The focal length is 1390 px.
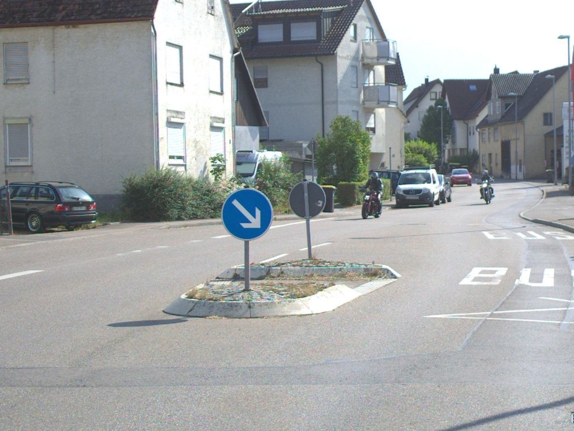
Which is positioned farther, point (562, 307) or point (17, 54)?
point (17, 54)

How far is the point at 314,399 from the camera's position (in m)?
9.96

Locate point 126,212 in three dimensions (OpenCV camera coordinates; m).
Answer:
(-5.39, -0.11, 46.78)

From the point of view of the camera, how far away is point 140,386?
35.0 feet

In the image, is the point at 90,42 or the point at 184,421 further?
the point at 90,42

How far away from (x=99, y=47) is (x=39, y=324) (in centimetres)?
3292

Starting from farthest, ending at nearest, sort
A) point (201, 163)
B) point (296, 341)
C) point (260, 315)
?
point (201, 163) → point (260, 315) → point (296, 341)

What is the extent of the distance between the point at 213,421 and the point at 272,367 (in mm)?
2696

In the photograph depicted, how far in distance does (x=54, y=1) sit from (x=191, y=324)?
34.6 metres

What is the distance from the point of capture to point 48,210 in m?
41.4

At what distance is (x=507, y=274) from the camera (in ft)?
72.7

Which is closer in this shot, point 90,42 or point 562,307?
point 562,307

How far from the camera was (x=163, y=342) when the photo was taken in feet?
43.6

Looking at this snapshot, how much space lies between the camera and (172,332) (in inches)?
553

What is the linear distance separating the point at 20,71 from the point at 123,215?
7.16 metres

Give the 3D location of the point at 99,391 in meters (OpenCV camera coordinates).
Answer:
(-1.40, 1.31, 10.42)

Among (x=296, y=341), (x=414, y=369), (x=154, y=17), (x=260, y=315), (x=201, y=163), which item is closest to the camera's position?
(x=414, y=369)

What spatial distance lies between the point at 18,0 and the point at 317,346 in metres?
37.3

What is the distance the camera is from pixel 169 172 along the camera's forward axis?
45.0m

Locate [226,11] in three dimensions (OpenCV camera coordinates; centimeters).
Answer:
(-232, -777, 5344)

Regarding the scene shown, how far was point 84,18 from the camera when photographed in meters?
46.7

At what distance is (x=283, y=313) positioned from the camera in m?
15.4

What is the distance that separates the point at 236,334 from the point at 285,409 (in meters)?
4.57
